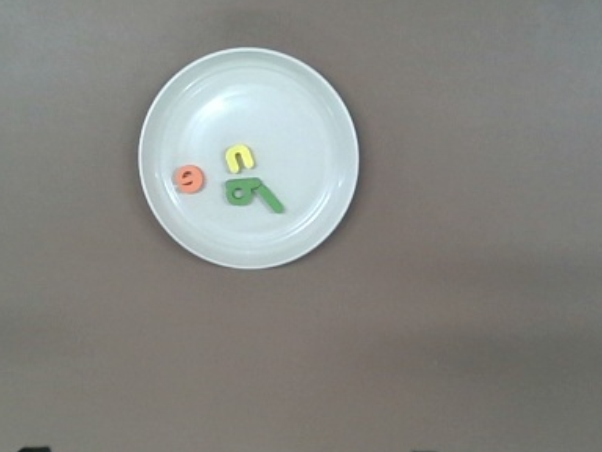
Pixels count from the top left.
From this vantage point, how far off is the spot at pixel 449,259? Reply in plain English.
The camera is 59.0 centimetres from the spot at pixel 449,259.
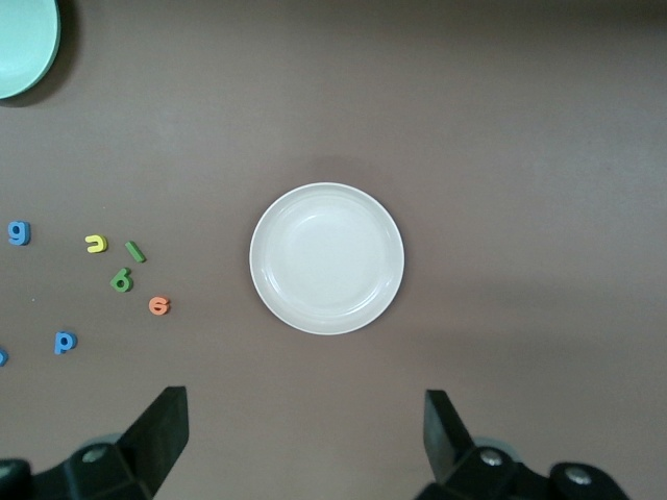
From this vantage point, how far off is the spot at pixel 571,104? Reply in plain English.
The camera is 50.0 centimetres from the spot at pixel 571,104.
